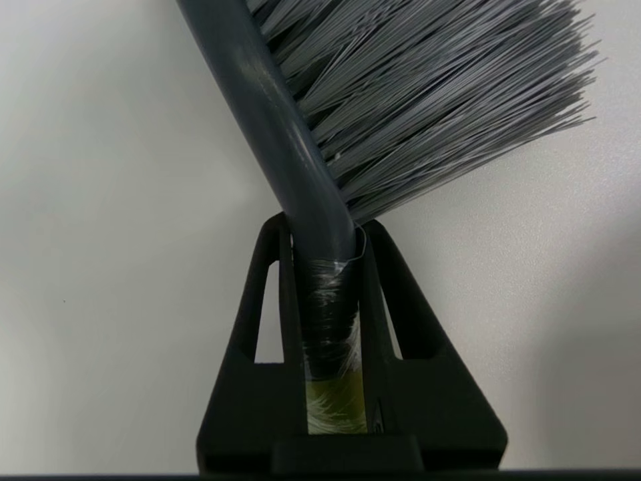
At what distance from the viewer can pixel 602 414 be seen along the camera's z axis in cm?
13.2

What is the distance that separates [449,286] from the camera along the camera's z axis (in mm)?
138

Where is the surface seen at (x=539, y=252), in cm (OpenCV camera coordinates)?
(6.4, 0.4, 13.2)

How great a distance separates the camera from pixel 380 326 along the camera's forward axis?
0.087m

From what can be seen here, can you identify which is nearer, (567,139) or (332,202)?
(332,202)

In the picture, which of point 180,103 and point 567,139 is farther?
point 180,103

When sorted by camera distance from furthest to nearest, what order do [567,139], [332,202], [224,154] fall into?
[224,154] → [567,139] → [332,202]

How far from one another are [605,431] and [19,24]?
25.2cm

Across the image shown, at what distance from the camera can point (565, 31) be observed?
11.2cm

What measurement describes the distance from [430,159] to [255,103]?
46mm

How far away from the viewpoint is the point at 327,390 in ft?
0.372

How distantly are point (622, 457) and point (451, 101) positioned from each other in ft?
0.382

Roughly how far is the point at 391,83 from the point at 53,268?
0.501ft

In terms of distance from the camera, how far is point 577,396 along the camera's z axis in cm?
13.3

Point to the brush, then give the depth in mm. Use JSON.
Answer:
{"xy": [319, 168], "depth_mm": 105}

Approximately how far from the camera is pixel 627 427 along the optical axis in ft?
0.429

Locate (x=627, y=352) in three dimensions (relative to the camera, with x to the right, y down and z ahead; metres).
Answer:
(0.088, 0.032, 0.129)

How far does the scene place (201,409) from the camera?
163 millimetres
